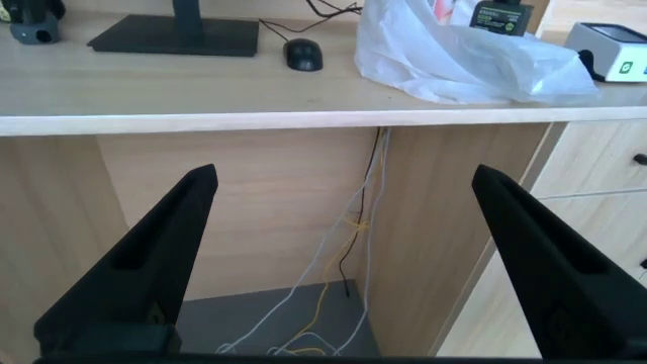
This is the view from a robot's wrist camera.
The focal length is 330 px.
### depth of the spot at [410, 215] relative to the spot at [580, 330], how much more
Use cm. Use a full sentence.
Behind the spot at [580, 330], at a greater camera distance, sits the spot at [410, 215], by 71.6 centimetres.

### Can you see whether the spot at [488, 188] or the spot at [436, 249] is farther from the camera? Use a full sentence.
Between the spot at [488, 188] and the spot at [436, 249], the object deeper in the scene is the spot at [436, 249].

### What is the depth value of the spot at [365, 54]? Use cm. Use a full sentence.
Looking through the camera, the spot at [365, 54] is about 41.6 centimetres away.

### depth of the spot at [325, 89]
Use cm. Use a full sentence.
Measured from the camera, the spot at [325, 89] is 38.3 centimetres away.

